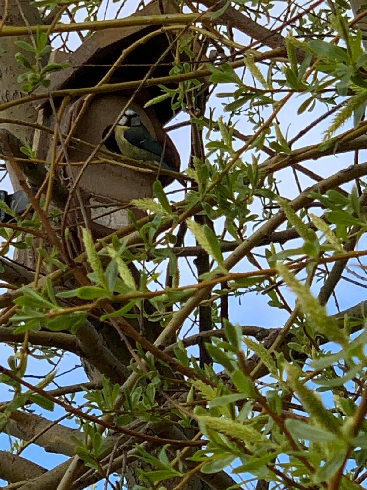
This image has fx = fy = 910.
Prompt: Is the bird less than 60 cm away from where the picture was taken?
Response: No

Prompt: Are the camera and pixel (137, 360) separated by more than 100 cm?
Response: No

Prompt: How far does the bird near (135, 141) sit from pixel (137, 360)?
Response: Approximately 44.0 cm

